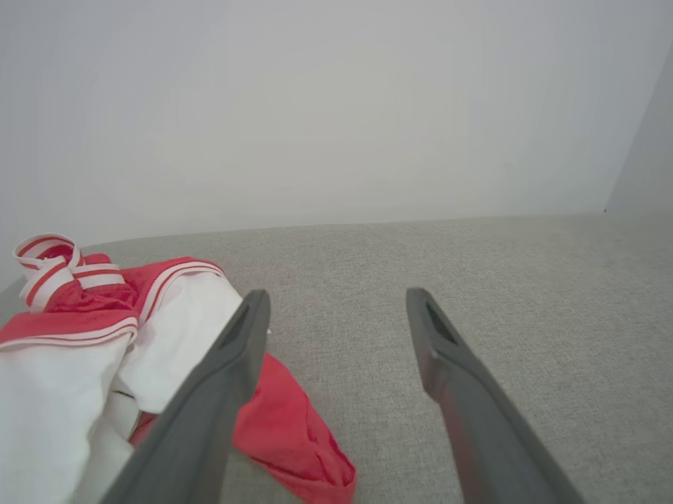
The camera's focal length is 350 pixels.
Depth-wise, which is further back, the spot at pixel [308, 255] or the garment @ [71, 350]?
The spot at pixel [308, 255]
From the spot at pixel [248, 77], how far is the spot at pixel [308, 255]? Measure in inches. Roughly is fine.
About 12 inches
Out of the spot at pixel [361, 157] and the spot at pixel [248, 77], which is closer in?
The spot at pixel [248, 77]
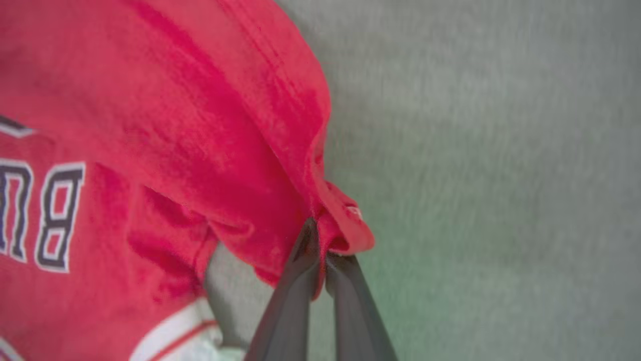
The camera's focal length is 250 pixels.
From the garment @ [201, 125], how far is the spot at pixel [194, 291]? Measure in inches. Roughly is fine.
About 3 inches
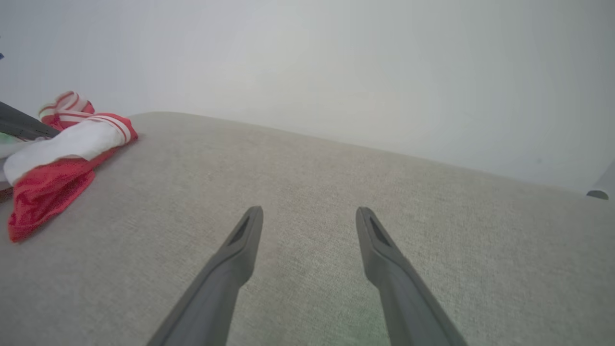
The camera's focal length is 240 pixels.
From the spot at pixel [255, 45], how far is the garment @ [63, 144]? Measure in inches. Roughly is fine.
About 16 inches
